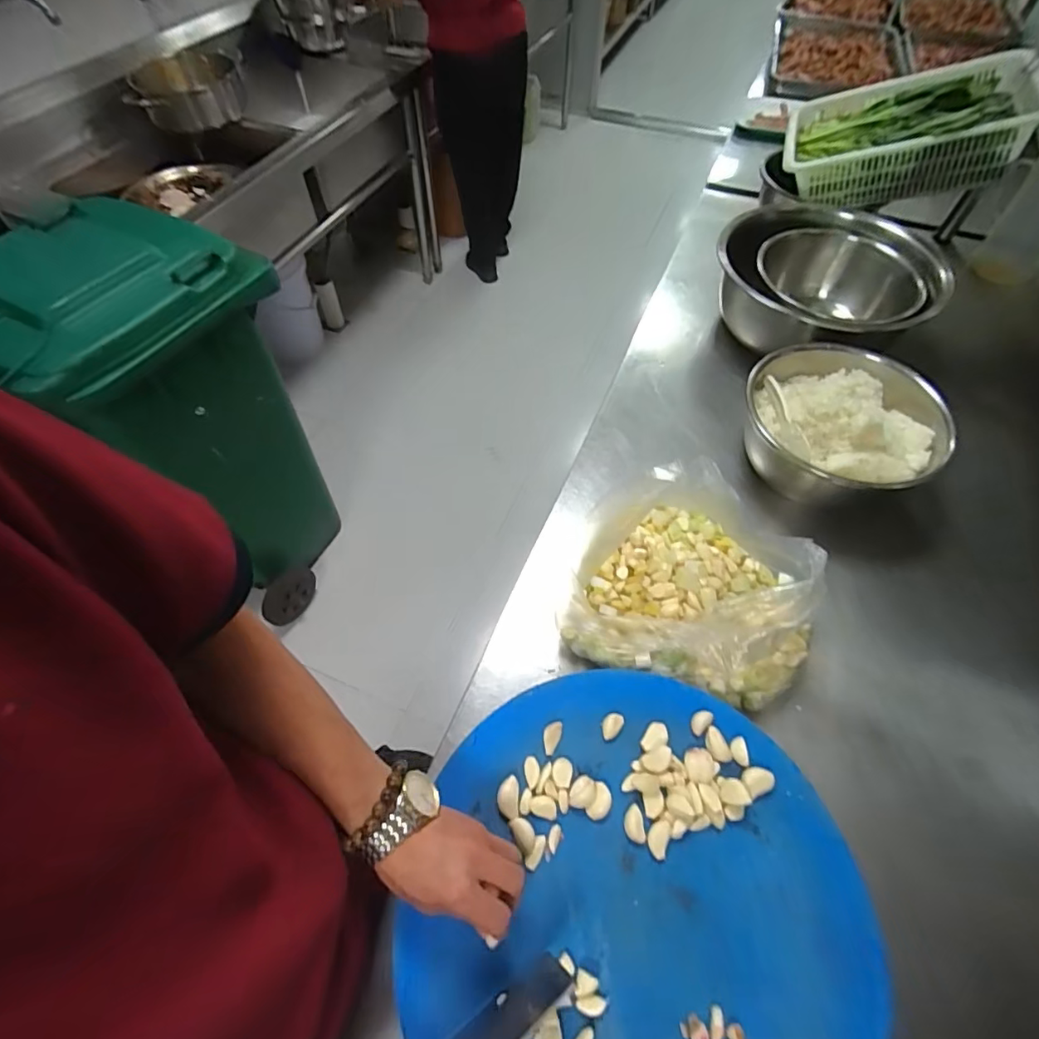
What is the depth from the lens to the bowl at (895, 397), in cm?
74.7
